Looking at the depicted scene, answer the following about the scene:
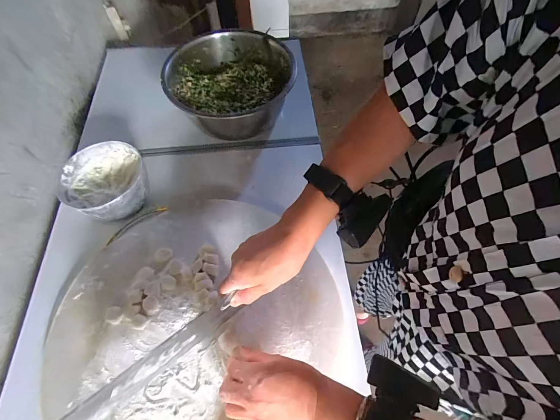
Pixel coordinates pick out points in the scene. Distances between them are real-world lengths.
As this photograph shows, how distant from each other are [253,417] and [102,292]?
11.99 inches

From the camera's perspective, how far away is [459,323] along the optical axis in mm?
266

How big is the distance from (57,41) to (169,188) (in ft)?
1.623

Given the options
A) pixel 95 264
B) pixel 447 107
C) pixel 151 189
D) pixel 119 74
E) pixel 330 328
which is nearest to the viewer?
pixel 447 107

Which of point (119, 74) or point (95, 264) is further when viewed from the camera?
point (119, 74)

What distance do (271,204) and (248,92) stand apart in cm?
25.8

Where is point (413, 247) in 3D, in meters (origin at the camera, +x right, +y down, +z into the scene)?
(0.163, 0.045, 0.359)

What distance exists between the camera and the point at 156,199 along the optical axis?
0.570 metres

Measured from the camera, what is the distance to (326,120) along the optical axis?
2009mm

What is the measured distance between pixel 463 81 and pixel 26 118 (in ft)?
2.510

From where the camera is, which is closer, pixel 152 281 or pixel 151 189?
pixel 152 281

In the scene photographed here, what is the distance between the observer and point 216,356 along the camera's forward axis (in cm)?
42.8

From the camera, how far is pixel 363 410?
0.303 m

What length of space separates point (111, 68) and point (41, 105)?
0.203 meters

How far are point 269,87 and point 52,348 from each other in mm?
599

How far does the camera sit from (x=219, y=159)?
0.619m

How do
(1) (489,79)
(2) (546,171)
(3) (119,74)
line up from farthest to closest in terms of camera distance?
(3) (119,74), (1) (489,79), (2) (546,171)

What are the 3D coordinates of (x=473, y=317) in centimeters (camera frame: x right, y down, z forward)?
(16.4, 9.1, 24.8)

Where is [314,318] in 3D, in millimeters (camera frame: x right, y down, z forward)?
(52, 167, 452)

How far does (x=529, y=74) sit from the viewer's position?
0.659 feet

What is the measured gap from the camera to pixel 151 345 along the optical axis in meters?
0.437

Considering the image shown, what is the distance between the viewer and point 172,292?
475 millimetres

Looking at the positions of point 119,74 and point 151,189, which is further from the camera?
point 119,74
